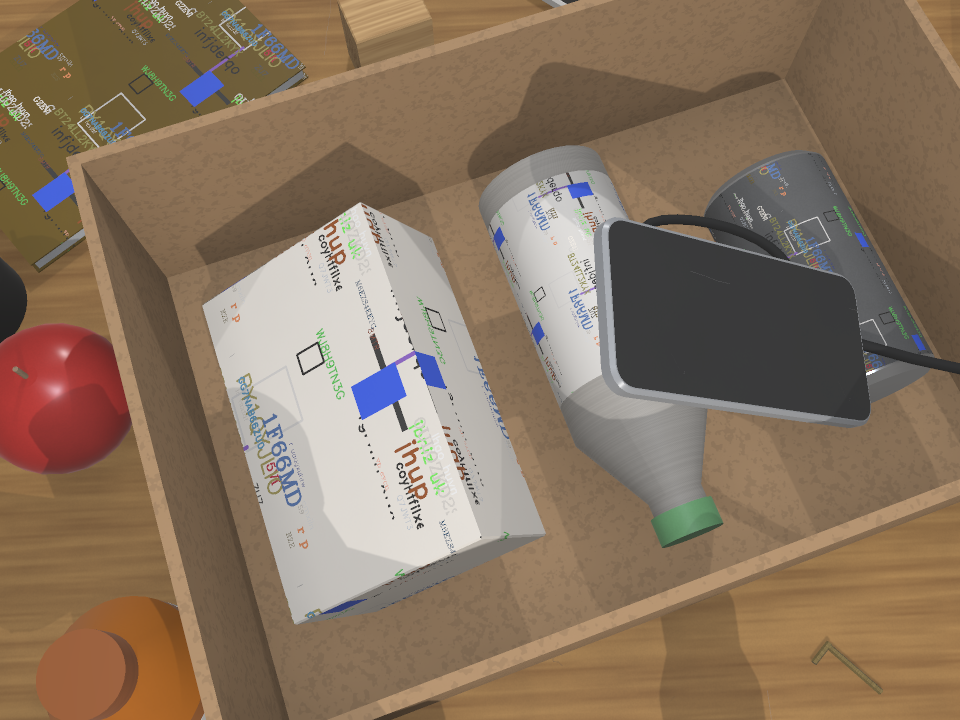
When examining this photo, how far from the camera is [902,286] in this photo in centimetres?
51.4

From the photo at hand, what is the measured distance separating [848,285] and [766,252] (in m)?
0.046

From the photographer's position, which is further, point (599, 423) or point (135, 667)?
point (599, 423)

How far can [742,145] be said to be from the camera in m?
0.546

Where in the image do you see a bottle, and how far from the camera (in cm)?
[121,665], 32.5 cm

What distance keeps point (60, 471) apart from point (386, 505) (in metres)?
0.172

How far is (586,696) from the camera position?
1.477ft

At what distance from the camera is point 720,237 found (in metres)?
0.488

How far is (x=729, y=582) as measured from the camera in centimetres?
35.0

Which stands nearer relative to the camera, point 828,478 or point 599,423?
point 599,423

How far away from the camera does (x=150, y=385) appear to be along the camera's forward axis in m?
0.399

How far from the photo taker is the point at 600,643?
458 millimetres

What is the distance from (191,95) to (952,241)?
41.3cm

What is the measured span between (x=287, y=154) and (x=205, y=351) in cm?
11.8

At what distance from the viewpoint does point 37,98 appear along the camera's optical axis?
55.2 cm

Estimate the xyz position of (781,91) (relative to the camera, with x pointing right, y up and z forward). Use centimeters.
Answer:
(17.5, 15.6, 55.8)

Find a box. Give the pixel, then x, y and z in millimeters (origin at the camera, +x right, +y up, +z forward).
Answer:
(366,419), at (-48, -25, 404)

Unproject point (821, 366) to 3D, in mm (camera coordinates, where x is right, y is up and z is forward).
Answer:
(144, -3, 406)

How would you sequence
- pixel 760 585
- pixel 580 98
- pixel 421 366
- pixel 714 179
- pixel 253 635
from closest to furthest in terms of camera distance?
pixel 421 366 → pixel 253 635 → pixel 760 585 → pixel 580 98 → pixel 714 179
